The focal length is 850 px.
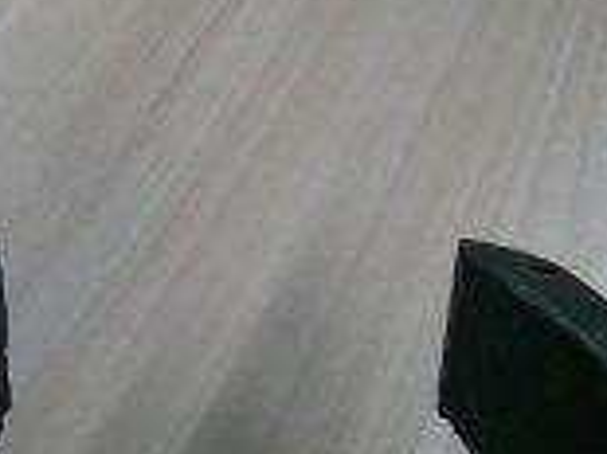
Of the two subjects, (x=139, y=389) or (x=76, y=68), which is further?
(x=76, y=68)

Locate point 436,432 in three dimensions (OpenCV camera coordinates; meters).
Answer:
(0.021, 0.034, 0.144)

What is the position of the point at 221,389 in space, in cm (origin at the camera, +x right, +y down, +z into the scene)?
(-1.4, 2.7, 14.0)

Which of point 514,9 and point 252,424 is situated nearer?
point 252,424

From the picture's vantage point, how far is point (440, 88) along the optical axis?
173 millimetres

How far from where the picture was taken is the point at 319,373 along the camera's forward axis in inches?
5.67

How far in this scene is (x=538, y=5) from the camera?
0.610 feet

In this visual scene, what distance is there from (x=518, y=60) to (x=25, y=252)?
0.341 ft

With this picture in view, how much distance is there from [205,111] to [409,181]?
0.040m

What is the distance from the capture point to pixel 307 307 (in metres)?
0.149

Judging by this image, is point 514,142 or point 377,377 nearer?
point 377,377

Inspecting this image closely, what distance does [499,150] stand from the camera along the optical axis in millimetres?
169

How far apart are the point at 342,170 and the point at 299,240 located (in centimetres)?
1.7

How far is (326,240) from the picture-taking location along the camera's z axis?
0.155 m

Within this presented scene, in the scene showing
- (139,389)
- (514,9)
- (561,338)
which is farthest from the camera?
(514,9)

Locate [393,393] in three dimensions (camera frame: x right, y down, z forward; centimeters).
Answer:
(1.4, 2.8, 14.5)

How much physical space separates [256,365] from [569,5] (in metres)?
0.102

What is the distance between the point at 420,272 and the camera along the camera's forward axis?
156mm

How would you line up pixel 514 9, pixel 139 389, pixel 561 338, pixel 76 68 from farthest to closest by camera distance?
pixel 514 9
pixel 76 68
pixel 139 389
pixel 561 338

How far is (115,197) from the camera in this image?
15.0 cm

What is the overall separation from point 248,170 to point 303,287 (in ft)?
0.080

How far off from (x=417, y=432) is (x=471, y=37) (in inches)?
3.21

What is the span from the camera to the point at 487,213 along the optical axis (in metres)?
0.163
